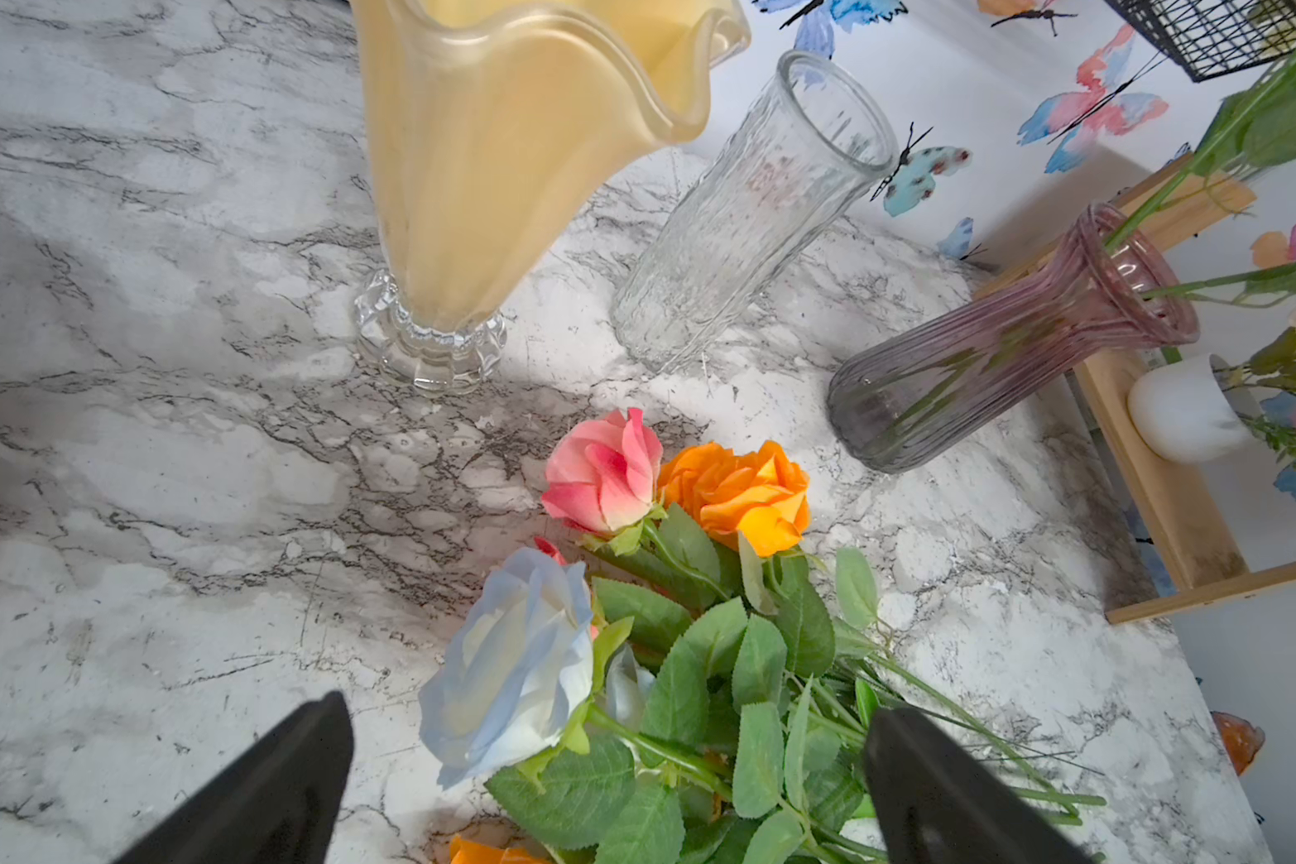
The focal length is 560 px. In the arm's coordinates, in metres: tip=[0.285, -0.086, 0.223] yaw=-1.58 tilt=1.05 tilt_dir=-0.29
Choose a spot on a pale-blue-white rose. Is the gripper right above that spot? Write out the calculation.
Pale-blue-white rose: pixel (508, 658)
Spot straight below the gripper: (460, 741)
Offset right in the picture ≈ 0.013 m
Offset up in the picture ≈ 0.023 m
Picture right, in the arm's axes = (cos(yaw), sin(yaw)) = (cos(-1.58), sin(-1.58)) = (-0.009, -1.000)
Picture up, in the arm's axes = (-sin(yaw), cos(yaw)) = (1.000, -0.009)
Move = offset right × picture right + offset up × picture up = 0.013 × (-0.009, -1.000) + 0.023 × (1.000, -0.009) = (0.023, -0.013) m
New position = tip + move = (0.285, -0.086) + (0.023, -0.013) = (0.308, -0.099) m
Distance to move = √(0.023² + (-0.013)²) = 0.026 m
Lined up (within 0.02 m)? 0.026 ≥ 0.02, so no
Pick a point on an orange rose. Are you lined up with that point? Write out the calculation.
Orange rose: pixel (741, 492)
Spot straight below the gripper: (460, 741)
Offset right in the picture ≈ 0.132 m
Offset up in the picture ≈ 0.105 m
Picture right, in the arm's axes = (cos(yaw), sin(yaw)) = (cos(-1.58), sin(-1.58)) = (-0.009, -1.000)
Picture up, in the arm's axes = (-sin(yaw), cos(yaw)) = (1.000, -0.009)
Move = offset right × picture right + offset up × picture up = 0.132 × (-0.009, -1.000) + 0.105 × (1.000, -0.009) = (0.104, -0.133) m
New position = tip + move = (0.285, -0.086) + (0.104, -0.133) = (0.389, -0.219) m
Distance to move = √(0.104² + (-0.133)²) = 0.169 m
Lined up (within 0.02 m)? 0.169 ≥ 0.02, so no
